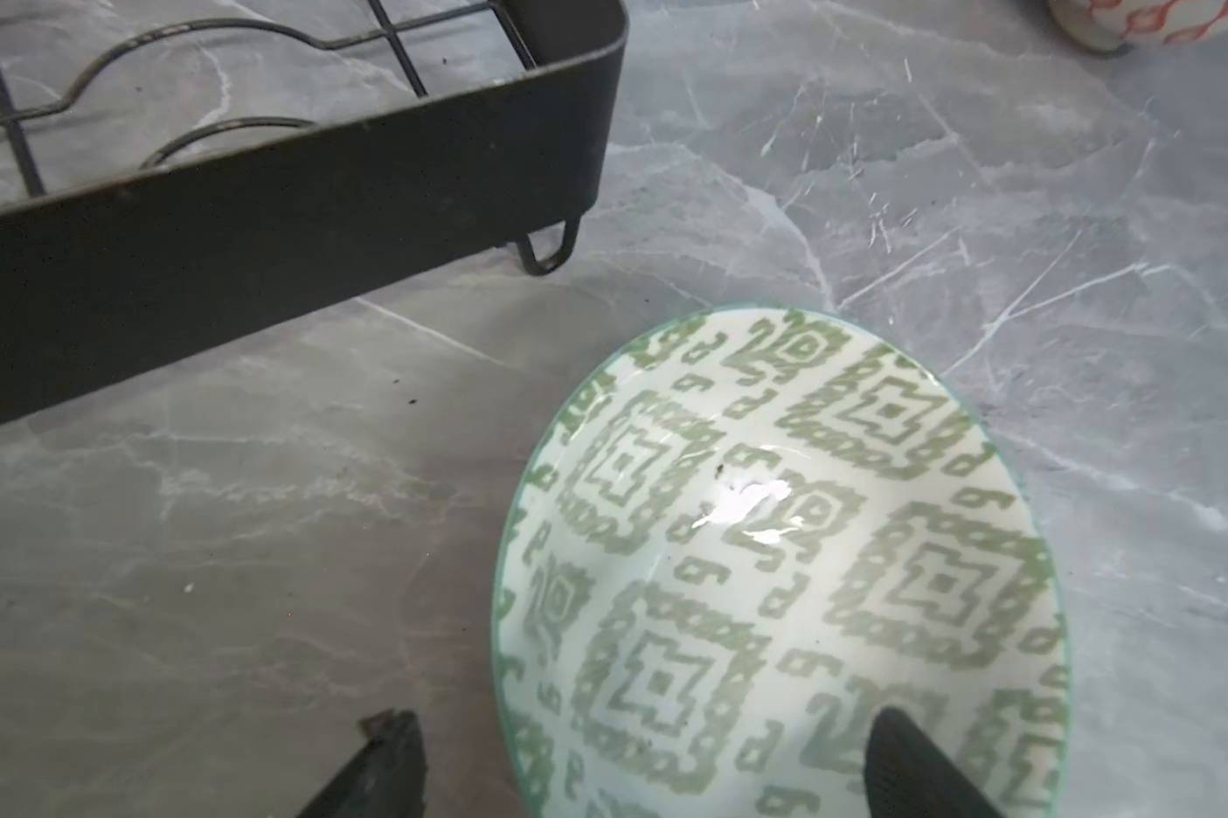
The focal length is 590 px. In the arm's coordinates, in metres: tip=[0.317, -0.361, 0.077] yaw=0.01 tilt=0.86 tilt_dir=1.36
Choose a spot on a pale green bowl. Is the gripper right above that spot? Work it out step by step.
Pale green bowl: pixel (773, 563)
Spot straight below the gripper: (600, 721)
Gap right in the image ≈ 0.053 m
Gap up in the image ≈ 0.035 m
Image right, in the arm's axes = (cos(yaw), sin(yaw)) = (cos(0.01), sin(0.01)) = (1.000, 0.010)
Image up, in the arm's axes = (-sin(yaw), cos(yaw)) = (-0.010, 1.000)
Move = gap right * image right + gap up * image up = 0.053 * (1.000, 0.010) + 0.035 * (-0.010, 1.000) = (0.053, 0.036) m
New position = tip + move = (0.317, -0.361) + (0.053, 0.036) = (0.370, -0.325) m
Length of the move = sqrt(0.053^2 + 0.036^2) = 0.064 m
Lined up (within 0.02 m)? 0.064 >= 0.02, so no
